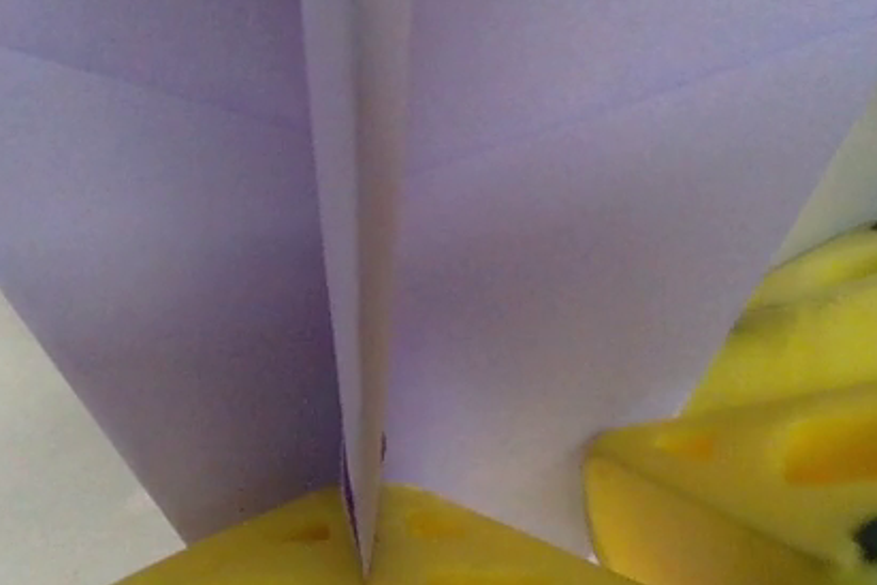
### lateral delta fingertips to the paper plane seen at [568, 26]
a: 2.4 cm to the left b: 2.4 cm to the right
b

### What's the vertical misalignment between the gripper heading and the paper plane seen at [568, 26], seen in the wrist cam?
a: 4.9 cm up b: 4.9 cm down
a

### By how much should the gripper move forward to bring its tips level with the paper plane seen at [568, 26]?
a: 1.9 cm b: 3.1 cm
b

